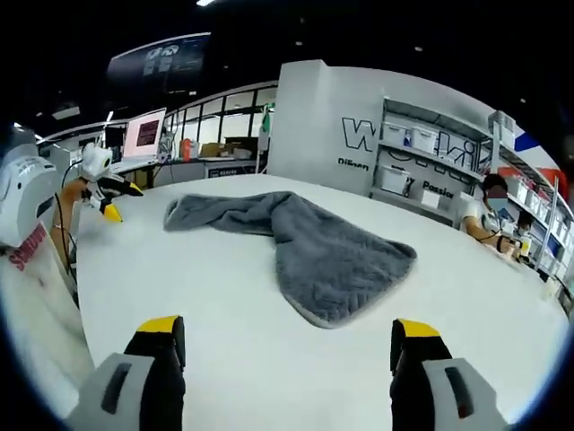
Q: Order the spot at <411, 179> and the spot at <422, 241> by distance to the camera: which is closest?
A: spot at <422, 241>
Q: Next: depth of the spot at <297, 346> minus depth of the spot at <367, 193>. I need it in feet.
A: -7.1
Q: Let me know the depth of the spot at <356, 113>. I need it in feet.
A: 7.0
